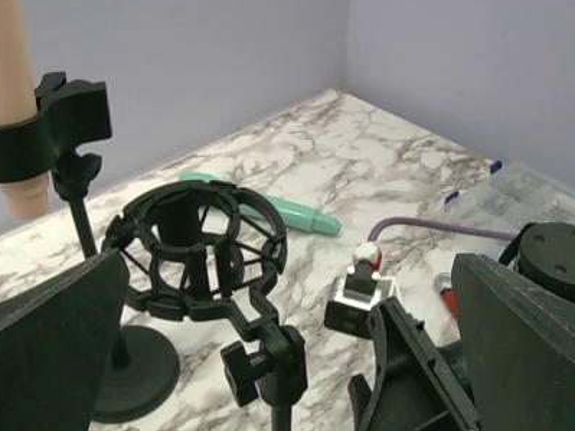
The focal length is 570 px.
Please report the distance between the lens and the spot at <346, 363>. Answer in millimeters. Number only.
600
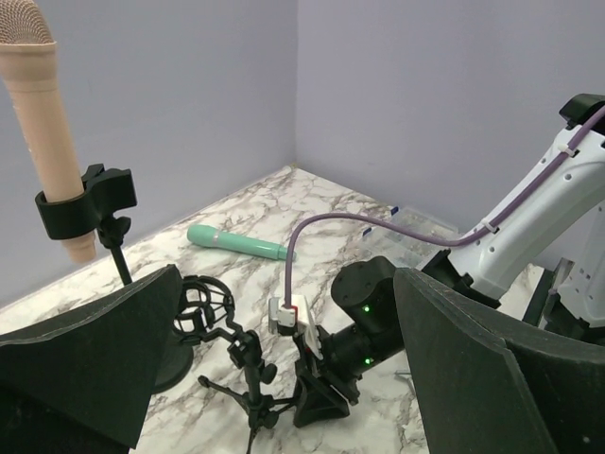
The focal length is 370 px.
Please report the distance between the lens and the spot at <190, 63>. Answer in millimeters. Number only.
747
